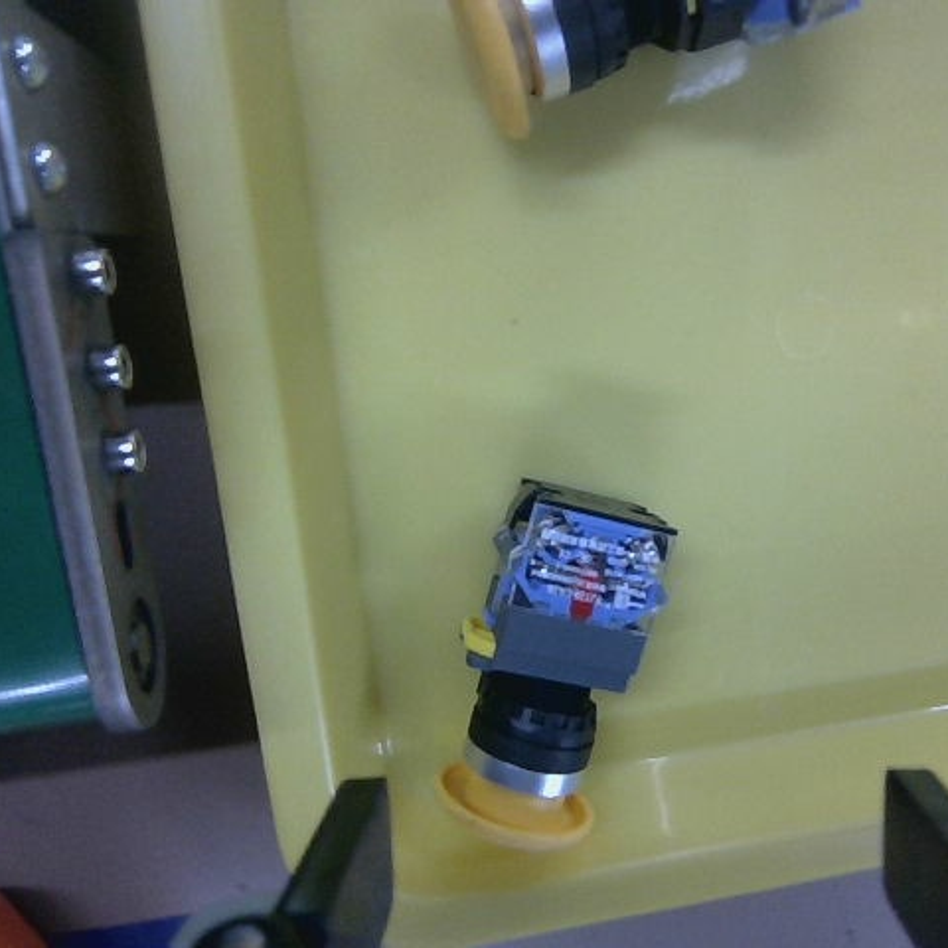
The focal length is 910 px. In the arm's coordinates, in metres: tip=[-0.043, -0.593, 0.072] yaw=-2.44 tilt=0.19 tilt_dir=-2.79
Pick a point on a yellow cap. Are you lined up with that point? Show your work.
Yellow cap: at (518, 820)
Where the gripper would land: (582, 704)
Error right in the image ≈ -0.013 m
Error up in the image ≈ -0.036 m
Image right, in the arm's axes = (cos(yaw), sin(yaw)) = (cos(-2.44), sin(-2.44)) = (-0.764, -0.645)
Image up, in the arm's axes = (-sin(yaw), cos(yaw)) = (0.645, -0.764)
Move = error right * image right + error up * image up = -0.013 * (-0.764, -0.645) + (-0.036) * (0.645, -0.764) = (-0.013, 0.036) m
Goal = tip + move = (-0.043, -0.593) + (-0.013, 0.036) = (-0.056, -0.557) m
Distance to move = sqrt((-0.013)^2 + 0.036^2) = 0.038 m
Lined up (within 0.02 m)? 0.038 >= 0.02, so no
